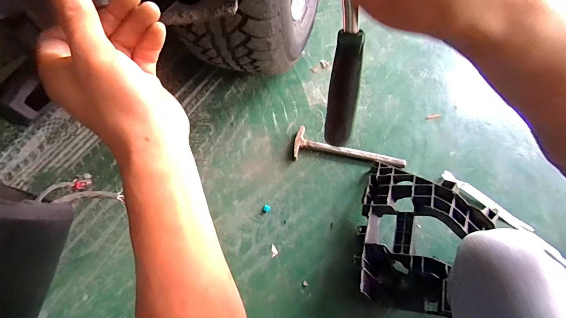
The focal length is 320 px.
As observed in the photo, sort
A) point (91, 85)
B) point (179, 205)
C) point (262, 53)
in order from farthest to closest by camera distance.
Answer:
1. point (262, 53)
2. point (179, 205)
3. point (91, 85)

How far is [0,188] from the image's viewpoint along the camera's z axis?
474 millimetres

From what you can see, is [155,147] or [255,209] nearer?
[155,147]

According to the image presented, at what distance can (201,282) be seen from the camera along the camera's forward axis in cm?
23.9

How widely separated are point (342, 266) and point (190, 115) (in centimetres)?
61.8

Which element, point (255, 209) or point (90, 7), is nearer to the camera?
point (90, 7)

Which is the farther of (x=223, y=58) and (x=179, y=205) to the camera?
(x=223, y=58)

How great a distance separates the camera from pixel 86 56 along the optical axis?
0.634ft

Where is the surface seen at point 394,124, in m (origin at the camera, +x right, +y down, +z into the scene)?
(0.326, -0.101, 0.937)

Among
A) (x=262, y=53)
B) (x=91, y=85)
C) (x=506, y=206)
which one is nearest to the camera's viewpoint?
(x=91, y=85)

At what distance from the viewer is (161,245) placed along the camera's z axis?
0.735 feet

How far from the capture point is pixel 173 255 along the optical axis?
22.8 centimetres

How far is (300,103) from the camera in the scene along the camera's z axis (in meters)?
0.977

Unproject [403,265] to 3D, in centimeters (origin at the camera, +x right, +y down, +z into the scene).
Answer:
(26.2, 23.1, 68.8)

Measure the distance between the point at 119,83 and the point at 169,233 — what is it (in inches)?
4.24

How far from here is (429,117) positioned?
936mm

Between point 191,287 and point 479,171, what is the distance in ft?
2.749

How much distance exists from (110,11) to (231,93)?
774 millimetres

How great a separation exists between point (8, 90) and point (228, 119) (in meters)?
0.704

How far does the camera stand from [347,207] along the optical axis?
2.679 feet

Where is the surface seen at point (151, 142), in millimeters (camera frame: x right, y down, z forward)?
(-89, -11, 212)

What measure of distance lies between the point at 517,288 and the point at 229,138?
72.9cm

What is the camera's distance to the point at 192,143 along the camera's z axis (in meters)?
0.921
